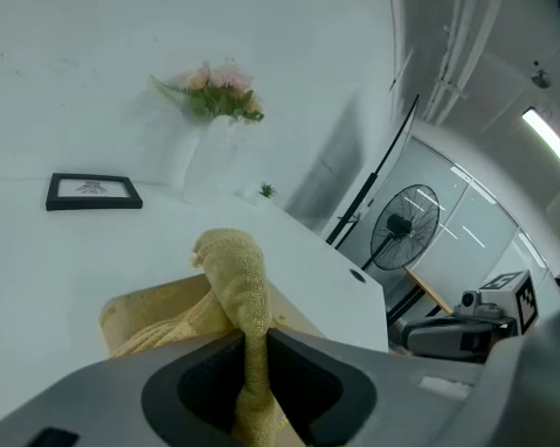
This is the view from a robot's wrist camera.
I'm wondering how far the tan book seen at x=136, y=314 is from the standing fan seen at x=402, y=227. Give it in cm. Tell me briefly. About 176.9 cm.
I'm wondering how far the spot at x=353, y=244 is from the yellow cloth seen at x=233, y=271. Give it in cm. Tell me briefly. About 283.3 cm.
I'm wondering how far the spot at x=249, y=391 is from the spot at x=257, y=395. Give it in cm. Tell me briefly. About 0.6 cm.
I'm wondering how far the spot at x=263, y=250 is from the spot at x=276, y=225. Give it in cm. Tell me briefly. About 19.5 cm.
